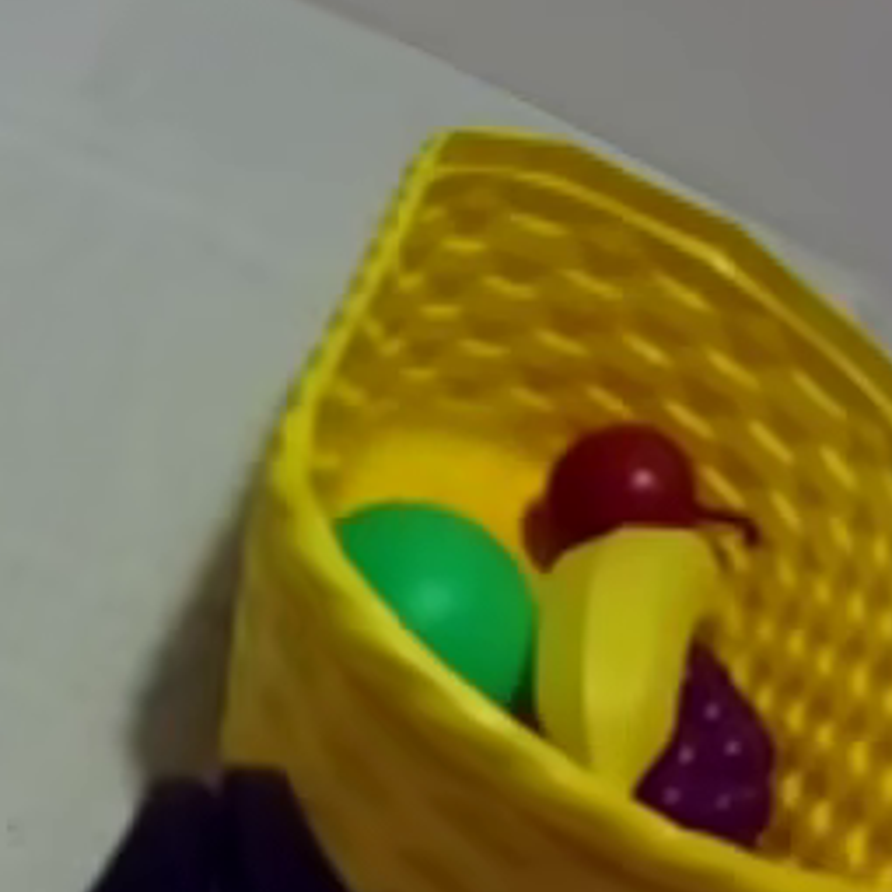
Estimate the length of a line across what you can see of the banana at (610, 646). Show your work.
Real span ≈ 3.5 cm
Edges: (539, 624), (682, 669)
Apparent span = √((682 − 539)² + (669 − 624)²) = 150 px
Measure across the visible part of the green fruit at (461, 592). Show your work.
Real span ≈ 5.0 cm
Edges: (374, 505), (530, 661)
Apparent span = √((530 − 374)² + (661 − 505)²) = 221 px
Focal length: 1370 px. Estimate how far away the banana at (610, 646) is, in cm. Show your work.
Depth = focal length × real span ÷ apparent span = 1370 × 3.5 ÷ 150 = 32.0 cm
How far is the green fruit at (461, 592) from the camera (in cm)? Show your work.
Depth = focal length × real span ÷ apparent span = 1370 × 5.0 ÷ 221 = 31.0 cm
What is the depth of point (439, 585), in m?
0.297
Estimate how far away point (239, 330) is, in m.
0.423
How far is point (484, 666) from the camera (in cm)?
29.4
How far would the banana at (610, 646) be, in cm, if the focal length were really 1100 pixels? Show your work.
Depth = focal length × real span ÷ apparent span = 1100 × 3.5 ÷ 150 = 25.7 cm
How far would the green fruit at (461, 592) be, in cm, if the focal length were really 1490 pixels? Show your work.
Depth = focal length × real span ÷ apparent span = 1490 × 5.0 ÷ 221 = 33.7 cm
